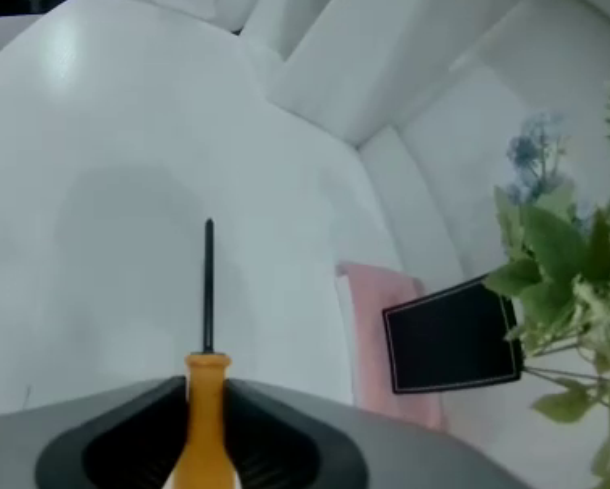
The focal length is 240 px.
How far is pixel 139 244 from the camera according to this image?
13.8cm

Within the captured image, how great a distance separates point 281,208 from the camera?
25.8cm

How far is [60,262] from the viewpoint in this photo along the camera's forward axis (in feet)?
0.315

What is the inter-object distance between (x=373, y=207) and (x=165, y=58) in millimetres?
389

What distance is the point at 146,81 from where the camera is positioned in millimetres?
214

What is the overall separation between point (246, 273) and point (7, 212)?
0.602 feet

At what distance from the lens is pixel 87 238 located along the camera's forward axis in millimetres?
114

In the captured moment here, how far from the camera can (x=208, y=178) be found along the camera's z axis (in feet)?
0.686

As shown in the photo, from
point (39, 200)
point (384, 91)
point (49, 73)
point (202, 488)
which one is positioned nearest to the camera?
point (202, 488)

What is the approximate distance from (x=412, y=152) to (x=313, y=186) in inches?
9.52

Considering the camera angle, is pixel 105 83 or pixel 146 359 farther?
pixel 105 83

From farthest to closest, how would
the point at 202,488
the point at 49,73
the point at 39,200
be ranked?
1. the point at 49,73
2. the point at 39,200
3. the point at 202,488

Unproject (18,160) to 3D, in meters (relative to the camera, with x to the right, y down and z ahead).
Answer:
(-0.196, -0.071, 0.092)

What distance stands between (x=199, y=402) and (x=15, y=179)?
0.193 meters

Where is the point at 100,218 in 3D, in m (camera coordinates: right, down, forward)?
(-0.134, -0.021, 0.125)

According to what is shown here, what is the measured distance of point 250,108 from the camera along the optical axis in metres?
0.321

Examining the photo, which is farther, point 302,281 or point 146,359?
point 302,281

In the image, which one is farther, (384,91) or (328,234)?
(384,91)

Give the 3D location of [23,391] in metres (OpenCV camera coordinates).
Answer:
(-0.136, 0.078, 0.055)

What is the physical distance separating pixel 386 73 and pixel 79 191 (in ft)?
1.481

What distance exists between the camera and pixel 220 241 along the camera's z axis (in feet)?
0.614

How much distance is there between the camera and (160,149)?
18.6 centimetres

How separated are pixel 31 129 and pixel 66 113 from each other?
0.038 metres
